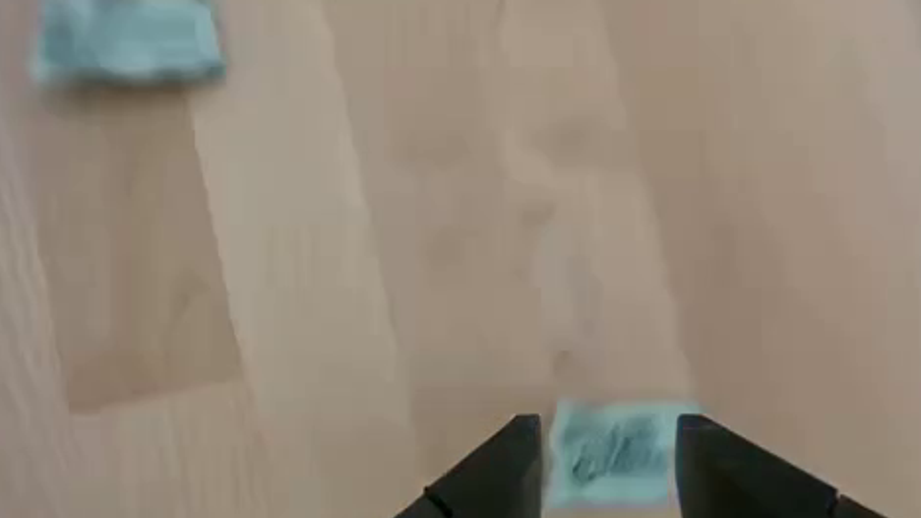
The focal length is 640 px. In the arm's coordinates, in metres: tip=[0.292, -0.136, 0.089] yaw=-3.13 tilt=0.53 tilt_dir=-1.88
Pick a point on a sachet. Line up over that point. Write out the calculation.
Sachet: at (613, 455)
Going straight down, the gripper lands at: (525, 430)
Error right in the image ≈ 0.028 m
Error up in the image ≈ -0.007 m
Image right, in the arm's axes = (cos(yaw), sin(yaw)) = (cos(-3.13), sin(-3.13)) = (-1.000, -0.012)
Image up, in the arm's axes = (-sin(yaw), cos(yaw)) = (0.012, -1.000)
Move = error right × image right + error up × image up = 0.028 × (-1.000, -0.012) + (-0.007) × (0.012, -1.000) = (-0.028, 0.007) m
Target = tip + move = (0.292, -0.136) + (-0.028, 0.007) = (0.264, -0.129) m
Length of the move = √((-0.028)² + 0.007²) = 0.029 m
Already lined up (within 0.02 m)? 0.029 ≥ 0.02, so no
